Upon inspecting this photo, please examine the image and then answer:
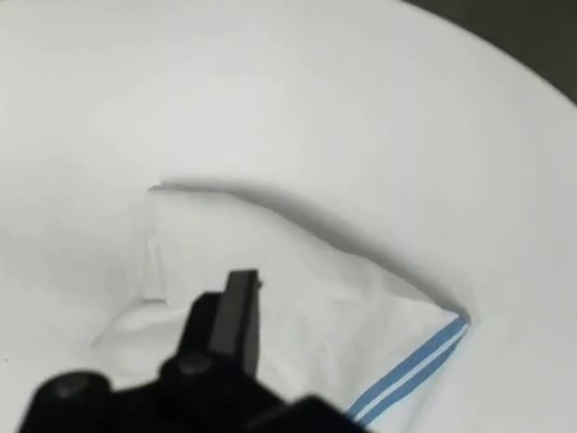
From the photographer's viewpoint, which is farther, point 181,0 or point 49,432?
point 181,0

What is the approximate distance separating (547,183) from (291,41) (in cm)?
21.9

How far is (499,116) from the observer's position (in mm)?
492

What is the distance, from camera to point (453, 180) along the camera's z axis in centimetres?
51.2

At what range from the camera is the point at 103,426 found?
99mm

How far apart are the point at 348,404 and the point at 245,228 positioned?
0.532 feet

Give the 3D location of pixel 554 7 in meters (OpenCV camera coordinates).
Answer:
(0.430, -0.338, 1.088)

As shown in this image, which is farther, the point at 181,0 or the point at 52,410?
the point at 181,0

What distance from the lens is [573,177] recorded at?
0.488 m

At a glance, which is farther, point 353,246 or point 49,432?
point 353,246

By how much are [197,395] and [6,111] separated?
52.9 cm

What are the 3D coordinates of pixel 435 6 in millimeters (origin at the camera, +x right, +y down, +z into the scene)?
(244, -348, 1125)

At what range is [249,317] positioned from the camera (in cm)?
13.5

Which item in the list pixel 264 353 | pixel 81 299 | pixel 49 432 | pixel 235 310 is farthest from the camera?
pixel 81 299

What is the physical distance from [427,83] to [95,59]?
26.3cm

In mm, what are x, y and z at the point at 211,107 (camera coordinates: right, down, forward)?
(-61, -86, 543)

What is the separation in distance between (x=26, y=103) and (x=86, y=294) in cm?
16.8

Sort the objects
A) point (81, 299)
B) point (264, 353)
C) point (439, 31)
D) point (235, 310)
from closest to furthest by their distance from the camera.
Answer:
point (235, 310) < point (439, 31) < point (264, 353) < point (81, 299)

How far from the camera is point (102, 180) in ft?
1.883

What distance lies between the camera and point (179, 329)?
55.6cm

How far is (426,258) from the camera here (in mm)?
531

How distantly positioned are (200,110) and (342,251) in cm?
15.9

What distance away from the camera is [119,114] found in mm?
559
